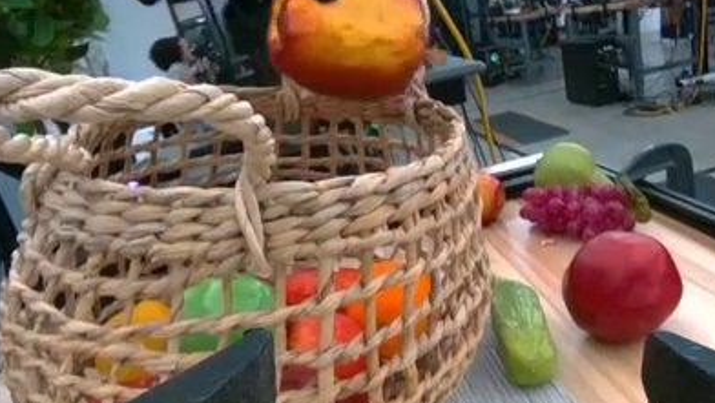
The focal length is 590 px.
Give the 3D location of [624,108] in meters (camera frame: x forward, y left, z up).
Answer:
(4.667, -2.182, 0.759)

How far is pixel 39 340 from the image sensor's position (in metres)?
0.279

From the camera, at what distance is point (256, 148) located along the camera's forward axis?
208mm

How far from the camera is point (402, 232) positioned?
0.260m

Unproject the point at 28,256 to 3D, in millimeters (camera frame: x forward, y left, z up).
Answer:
(300, 158, -27)

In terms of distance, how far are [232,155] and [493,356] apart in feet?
0.844

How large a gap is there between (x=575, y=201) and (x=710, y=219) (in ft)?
0.428

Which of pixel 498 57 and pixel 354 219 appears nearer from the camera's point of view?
pixel 354 219

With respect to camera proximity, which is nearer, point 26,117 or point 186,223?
point 26,117

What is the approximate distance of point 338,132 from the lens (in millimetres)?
483

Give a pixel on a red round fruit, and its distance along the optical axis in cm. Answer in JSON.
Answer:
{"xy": [622, 287], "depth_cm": 38.2}

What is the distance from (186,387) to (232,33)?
0.371 meters

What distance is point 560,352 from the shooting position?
410 mm

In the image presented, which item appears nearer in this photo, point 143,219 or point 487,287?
point 143,219

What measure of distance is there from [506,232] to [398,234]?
1.401 ft

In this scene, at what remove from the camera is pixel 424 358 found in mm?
281

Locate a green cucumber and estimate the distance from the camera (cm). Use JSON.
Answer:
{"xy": [526, 330], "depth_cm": 38.8}

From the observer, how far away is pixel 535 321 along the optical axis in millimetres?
397

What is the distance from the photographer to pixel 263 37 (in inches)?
15.92
